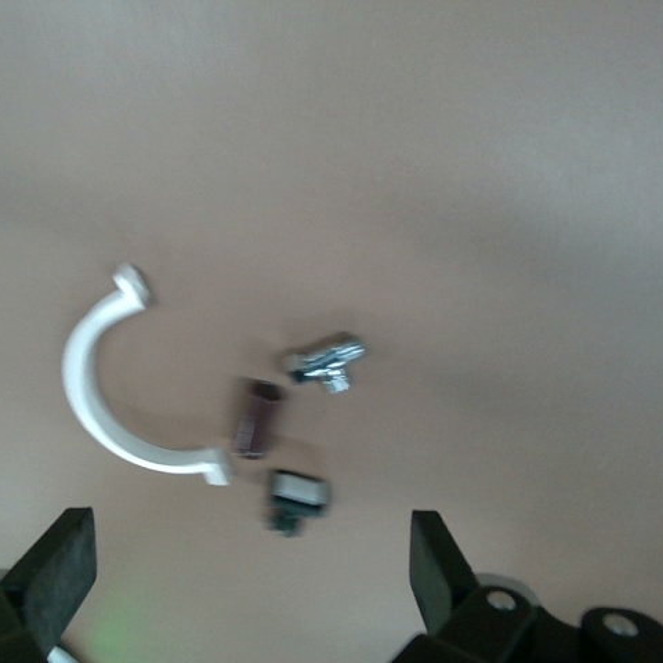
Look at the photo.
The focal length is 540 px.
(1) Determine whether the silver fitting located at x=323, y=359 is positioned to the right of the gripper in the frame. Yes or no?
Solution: yes
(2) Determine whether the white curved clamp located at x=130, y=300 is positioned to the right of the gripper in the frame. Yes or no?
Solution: no
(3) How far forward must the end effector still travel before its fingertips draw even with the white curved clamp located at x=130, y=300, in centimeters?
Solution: Approx. 24.5 cm.
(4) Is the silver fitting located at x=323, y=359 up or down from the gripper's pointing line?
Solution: Move up.
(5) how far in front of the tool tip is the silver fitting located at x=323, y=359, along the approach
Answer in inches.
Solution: Close to 9.9 in.
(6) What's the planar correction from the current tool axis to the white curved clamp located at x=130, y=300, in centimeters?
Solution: Shift 10.7 cm left and 6.9 cm up.
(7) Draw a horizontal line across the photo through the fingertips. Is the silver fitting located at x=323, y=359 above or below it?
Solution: In the photo, the silver fitting located at x=323, y=359 is above the fingertips.
